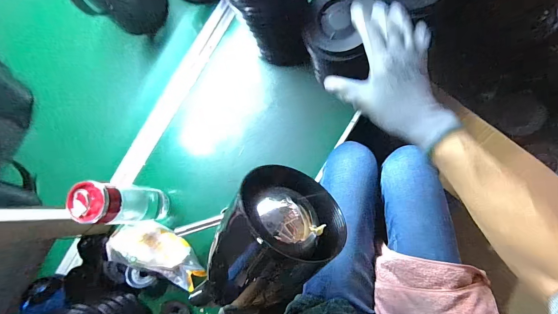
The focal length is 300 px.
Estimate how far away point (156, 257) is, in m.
0.558
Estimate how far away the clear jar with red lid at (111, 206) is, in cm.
53.2
